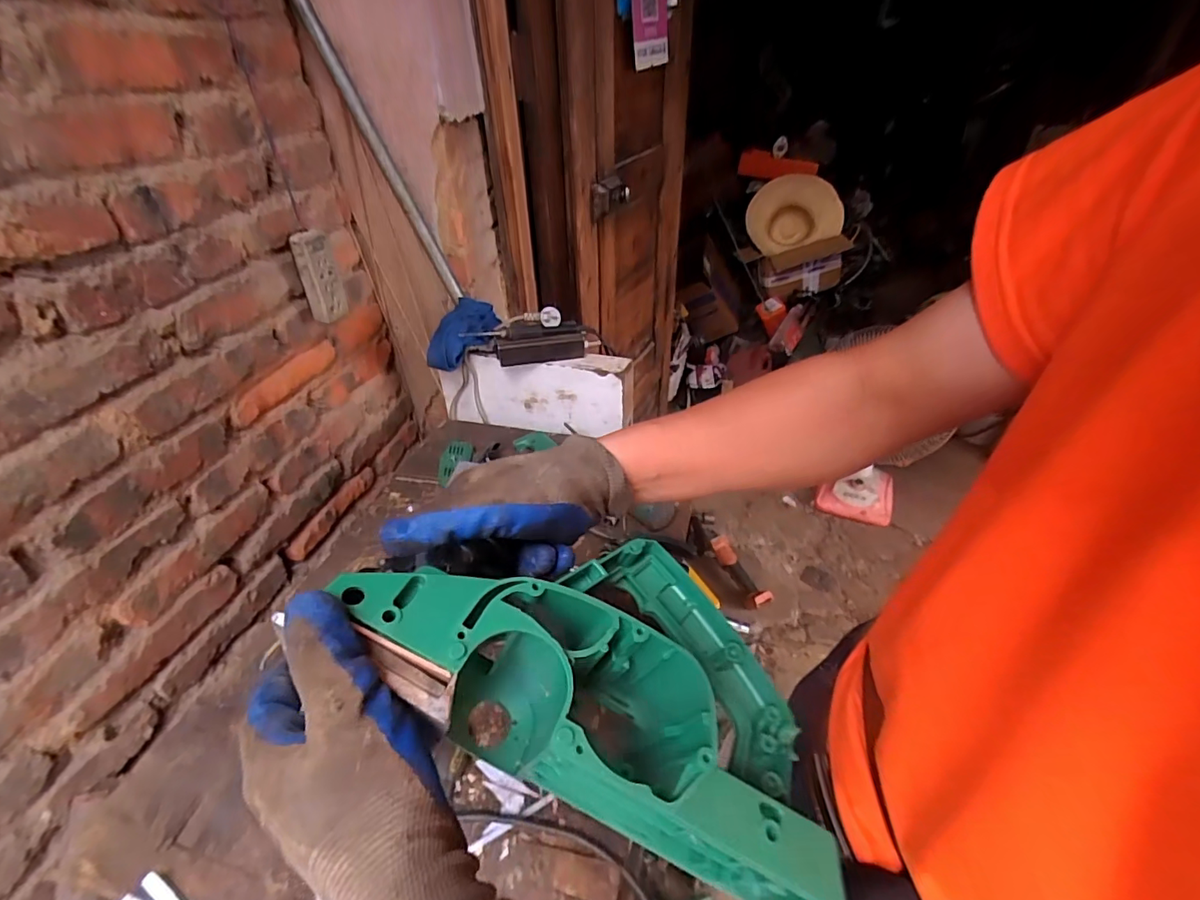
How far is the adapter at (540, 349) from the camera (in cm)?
84.8
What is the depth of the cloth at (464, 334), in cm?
90.1
